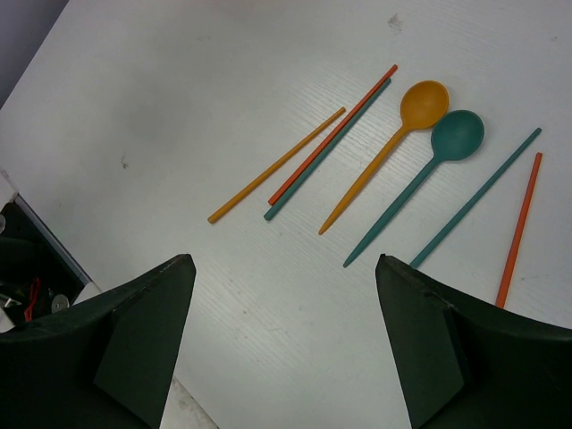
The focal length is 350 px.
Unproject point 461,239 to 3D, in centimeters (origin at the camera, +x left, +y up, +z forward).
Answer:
(-15.5, -2.3, 30.3)

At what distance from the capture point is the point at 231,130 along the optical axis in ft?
1.32

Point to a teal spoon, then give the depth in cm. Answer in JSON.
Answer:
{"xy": [433, 164], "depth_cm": 31.6}

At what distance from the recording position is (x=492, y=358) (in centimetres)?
6.3

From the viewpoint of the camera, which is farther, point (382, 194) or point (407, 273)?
point (382, 194)

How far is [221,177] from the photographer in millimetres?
396

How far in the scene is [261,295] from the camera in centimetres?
35.8

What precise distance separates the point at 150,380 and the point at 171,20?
48.4 centimetres

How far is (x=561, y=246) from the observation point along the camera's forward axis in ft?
0.91

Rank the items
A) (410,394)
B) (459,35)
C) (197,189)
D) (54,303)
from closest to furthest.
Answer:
(410,394), (459,35), (197,189), (54,303)

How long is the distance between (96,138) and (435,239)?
1.446 ft

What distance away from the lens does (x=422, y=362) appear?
0.10m

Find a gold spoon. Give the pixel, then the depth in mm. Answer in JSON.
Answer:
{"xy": [398, 134], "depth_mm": 330}

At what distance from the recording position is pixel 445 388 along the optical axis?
0.271ft

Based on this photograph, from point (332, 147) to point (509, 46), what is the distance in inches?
7.14

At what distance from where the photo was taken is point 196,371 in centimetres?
36.9

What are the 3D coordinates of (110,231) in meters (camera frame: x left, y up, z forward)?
(0.217, -0.023, 0.440)

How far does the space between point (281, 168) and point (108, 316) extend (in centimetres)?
30.3

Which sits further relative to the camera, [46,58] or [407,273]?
[46,58]
